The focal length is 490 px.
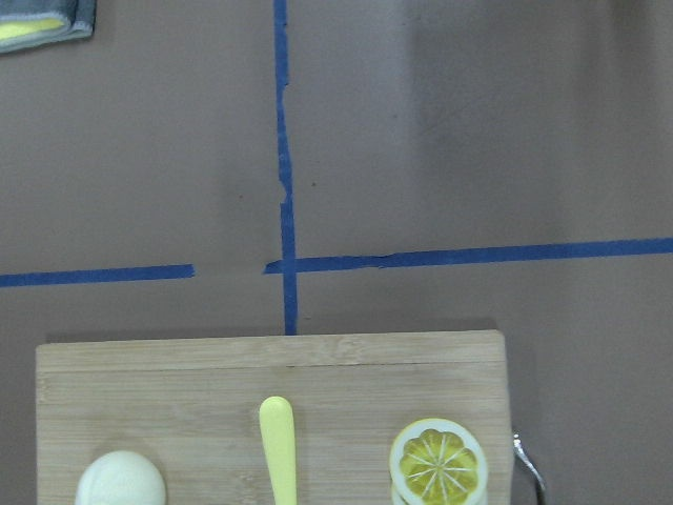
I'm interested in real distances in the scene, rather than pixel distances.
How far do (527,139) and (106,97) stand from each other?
31.5 centimetres

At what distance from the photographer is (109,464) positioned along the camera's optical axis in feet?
1.051

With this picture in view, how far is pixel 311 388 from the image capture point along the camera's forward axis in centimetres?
32.4

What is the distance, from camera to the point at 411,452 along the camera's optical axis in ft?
0.992

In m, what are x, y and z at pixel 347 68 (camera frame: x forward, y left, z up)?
(0.349, -0.007, 0.131)

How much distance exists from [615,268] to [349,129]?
0.199m

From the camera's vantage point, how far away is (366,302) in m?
0.337

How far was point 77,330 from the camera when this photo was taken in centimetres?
37.1

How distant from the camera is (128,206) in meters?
0.370

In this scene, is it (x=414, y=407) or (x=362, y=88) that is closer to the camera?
(x=414, y=407)

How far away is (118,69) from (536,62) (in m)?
0.310

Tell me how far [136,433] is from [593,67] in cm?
40.1

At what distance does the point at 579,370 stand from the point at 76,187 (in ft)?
1.268

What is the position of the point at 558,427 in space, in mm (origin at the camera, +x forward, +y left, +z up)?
(312, -142, -114)

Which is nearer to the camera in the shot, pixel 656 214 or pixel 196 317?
pixel 656 214

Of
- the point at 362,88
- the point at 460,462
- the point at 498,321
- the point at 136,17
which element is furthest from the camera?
the point at 136,17

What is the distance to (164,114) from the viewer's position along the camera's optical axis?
0.370m

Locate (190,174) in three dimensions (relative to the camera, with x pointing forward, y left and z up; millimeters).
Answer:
(364, 110, 57)

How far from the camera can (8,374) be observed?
377 mm

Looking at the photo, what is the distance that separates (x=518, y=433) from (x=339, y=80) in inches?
10.64

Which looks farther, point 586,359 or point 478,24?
point 478,24

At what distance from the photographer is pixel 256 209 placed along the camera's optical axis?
1.161ft

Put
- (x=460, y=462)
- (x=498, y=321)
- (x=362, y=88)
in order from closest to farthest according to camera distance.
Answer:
(x=460, y=462) → (x=498, y=321) → (x=362, y=88)
